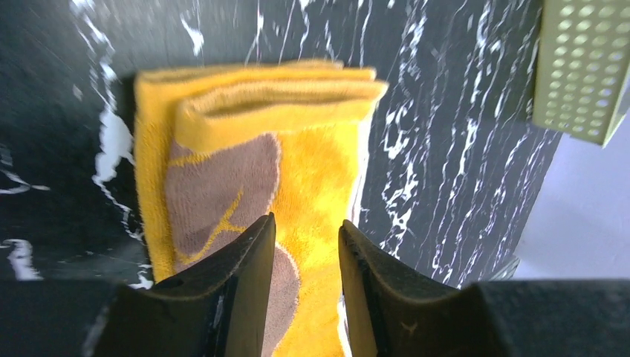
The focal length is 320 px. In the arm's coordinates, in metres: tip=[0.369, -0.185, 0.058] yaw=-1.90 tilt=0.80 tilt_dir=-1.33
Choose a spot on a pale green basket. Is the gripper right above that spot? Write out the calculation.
Pale green basket: at (582, 96)
Where the gripper would land: (271, 199)
Offset right in the picture ≈ 0.393 m
Offset up in the picture ≈ 0.005 m
Picture right, in the arm's axes = (cos(yaw), sin(yaw)) = (cos(-1.90), sin(-1.90)) = (-0.323, -0.946)
Picture up, in the arm's axes = (-sin(yaw), cos(yaw)) = (0.946, -0.323)
Move = offset right * picture right + offset up * picture up = 0.393 * (-0.323, -0.946) + 0.005 * (0.946, -0.323) = (-0.122, -0.373) m
Target = tip + move = (0.369, -0.185) + (-0.122, -0.373) = (0.247, -0.558) m
Length of the move = sqrt((-0.122)^2 + (-0.373)^2) = 0.392 m
Lined up (within 0.02 m)? 0.392 >= 0.02, so no
